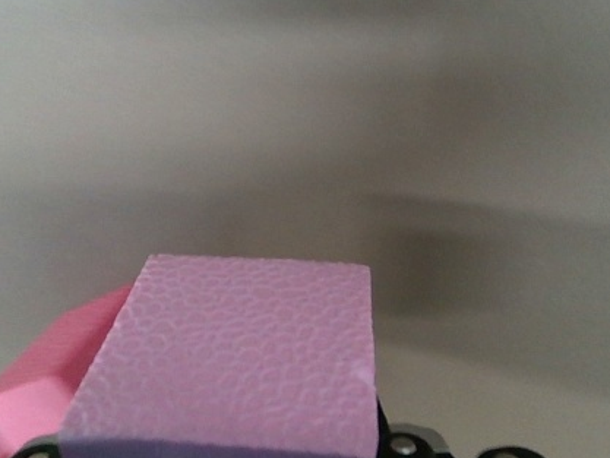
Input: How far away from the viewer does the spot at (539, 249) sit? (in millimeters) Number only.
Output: 181
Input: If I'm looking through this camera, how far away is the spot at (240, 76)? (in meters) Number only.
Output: 0.183
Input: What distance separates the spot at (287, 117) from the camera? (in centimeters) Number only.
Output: 18.5
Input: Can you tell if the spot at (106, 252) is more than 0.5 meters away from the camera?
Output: no
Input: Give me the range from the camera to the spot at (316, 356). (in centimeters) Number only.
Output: 12.5
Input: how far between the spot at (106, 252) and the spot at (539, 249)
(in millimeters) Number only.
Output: 172
